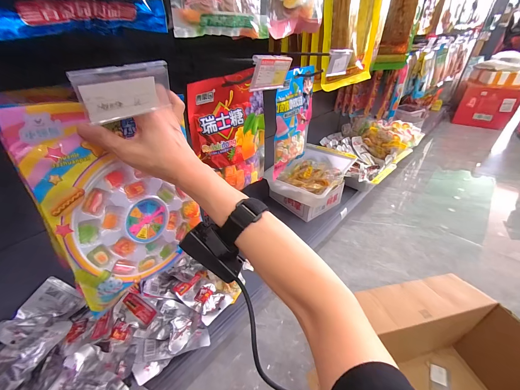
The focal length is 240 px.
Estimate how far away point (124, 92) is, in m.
0.211
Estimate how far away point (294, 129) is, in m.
0.575
